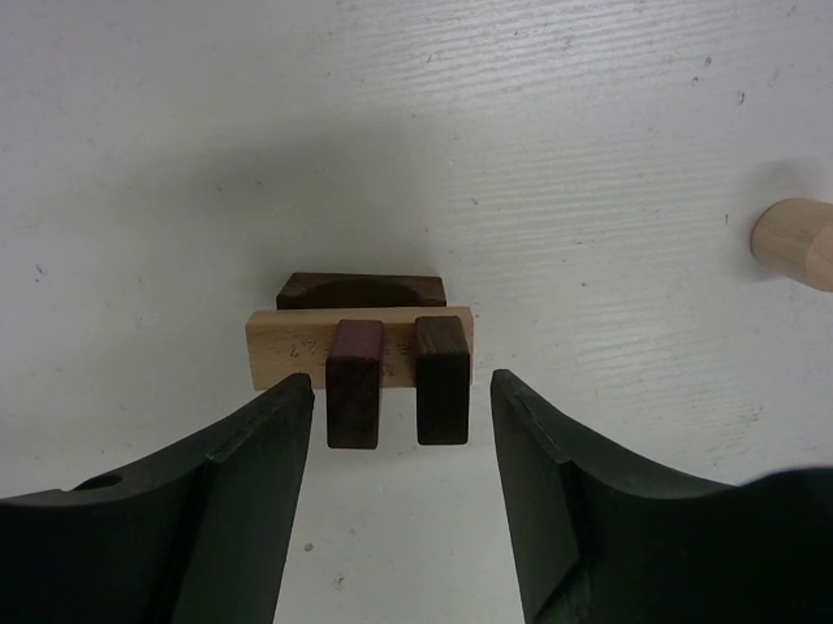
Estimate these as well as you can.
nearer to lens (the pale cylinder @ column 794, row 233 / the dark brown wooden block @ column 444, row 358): dark brown wooden block
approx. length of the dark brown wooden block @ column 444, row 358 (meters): 0.04
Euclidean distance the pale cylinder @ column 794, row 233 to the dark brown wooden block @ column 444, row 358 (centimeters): 14
